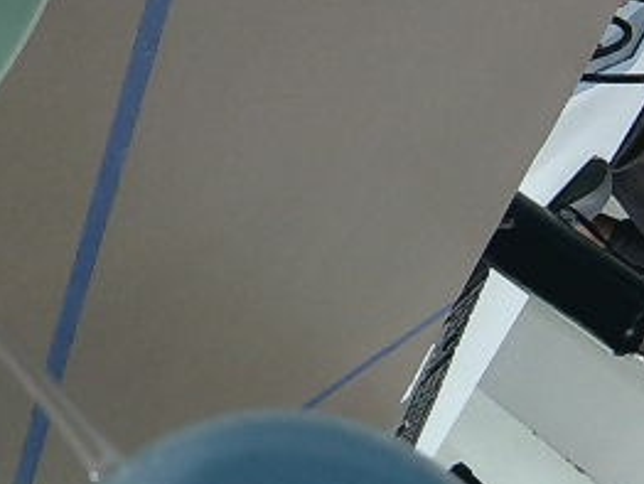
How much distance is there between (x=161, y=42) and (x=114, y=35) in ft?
0.07

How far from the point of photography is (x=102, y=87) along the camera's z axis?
0.982ft

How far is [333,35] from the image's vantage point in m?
0.39

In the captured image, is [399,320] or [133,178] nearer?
[133,178]

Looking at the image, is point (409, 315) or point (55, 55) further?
point (409, 315)

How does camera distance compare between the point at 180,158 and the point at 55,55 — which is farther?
the point at 180,158

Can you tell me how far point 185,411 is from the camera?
1.628ft

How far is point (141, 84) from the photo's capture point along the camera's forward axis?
31.4cm

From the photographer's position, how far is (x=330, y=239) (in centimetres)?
50.9

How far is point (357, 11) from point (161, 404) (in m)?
0.18

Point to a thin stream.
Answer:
(6, 355)

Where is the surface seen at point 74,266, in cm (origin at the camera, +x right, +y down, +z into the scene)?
(-7.6, 0.8, 34.6)

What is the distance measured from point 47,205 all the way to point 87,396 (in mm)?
116

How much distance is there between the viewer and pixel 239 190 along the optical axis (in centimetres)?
40.5

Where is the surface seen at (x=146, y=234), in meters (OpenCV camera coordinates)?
(-0.058, -0.002, 0.370)

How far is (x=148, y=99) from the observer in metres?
0.32

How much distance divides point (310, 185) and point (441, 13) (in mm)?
86

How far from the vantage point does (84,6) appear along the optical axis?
0.27 metres
